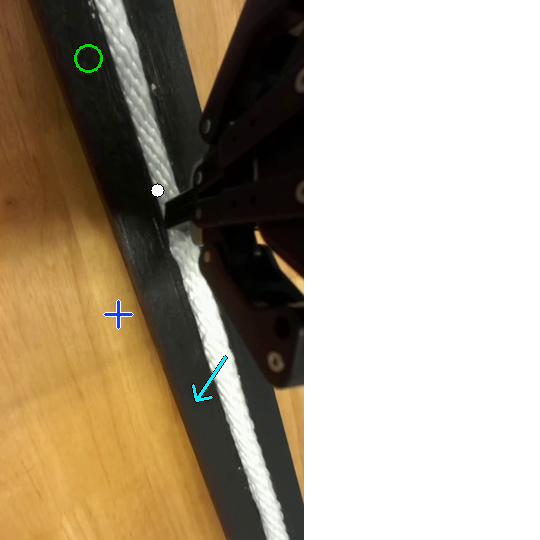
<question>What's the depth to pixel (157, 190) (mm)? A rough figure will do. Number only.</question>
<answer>167</answer>
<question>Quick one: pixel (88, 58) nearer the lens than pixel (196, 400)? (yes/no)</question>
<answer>yes</answer>
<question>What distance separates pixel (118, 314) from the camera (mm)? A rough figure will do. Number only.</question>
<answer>229</answer>
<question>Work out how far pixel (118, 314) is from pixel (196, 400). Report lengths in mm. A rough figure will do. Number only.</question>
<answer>80</answer>
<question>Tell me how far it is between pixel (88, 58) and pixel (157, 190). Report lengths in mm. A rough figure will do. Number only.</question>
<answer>69</answer>
